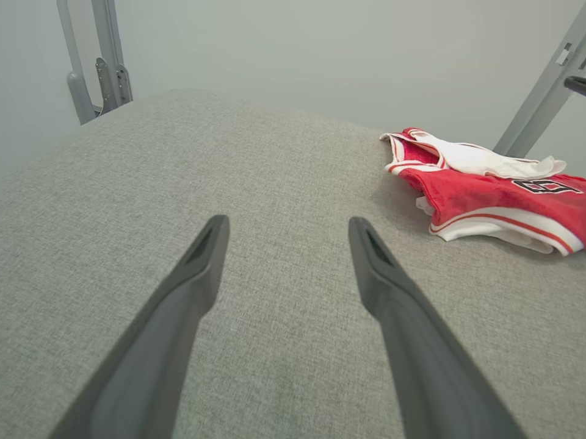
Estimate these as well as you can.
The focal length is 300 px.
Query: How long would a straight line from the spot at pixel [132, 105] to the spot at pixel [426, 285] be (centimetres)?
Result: 40.4 cm
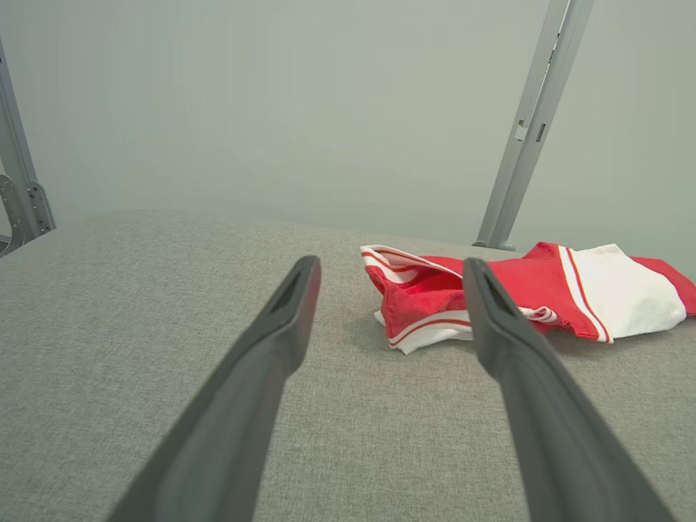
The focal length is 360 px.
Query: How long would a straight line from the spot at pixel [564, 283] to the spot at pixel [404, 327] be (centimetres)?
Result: 18.3 cm
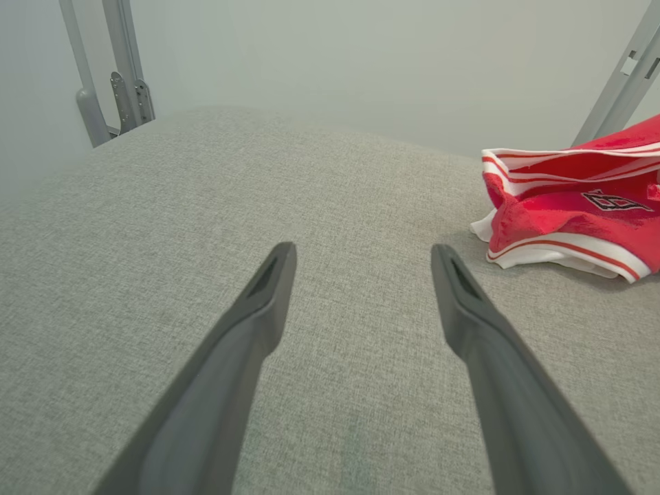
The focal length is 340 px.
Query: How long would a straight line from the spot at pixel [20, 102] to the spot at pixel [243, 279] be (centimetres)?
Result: 67.7 cm
